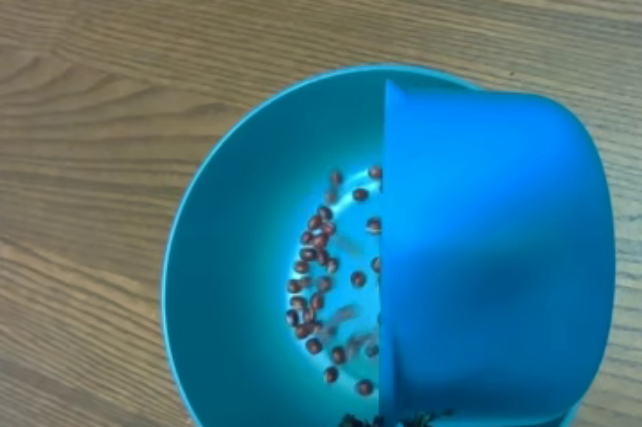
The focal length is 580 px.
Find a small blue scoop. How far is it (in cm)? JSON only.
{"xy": [497, 244], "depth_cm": 9.3}
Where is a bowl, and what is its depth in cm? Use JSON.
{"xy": [267, 410], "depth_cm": 24.6}
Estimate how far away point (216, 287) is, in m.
0.253
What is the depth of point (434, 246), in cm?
9.1
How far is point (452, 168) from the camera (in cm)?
9.4
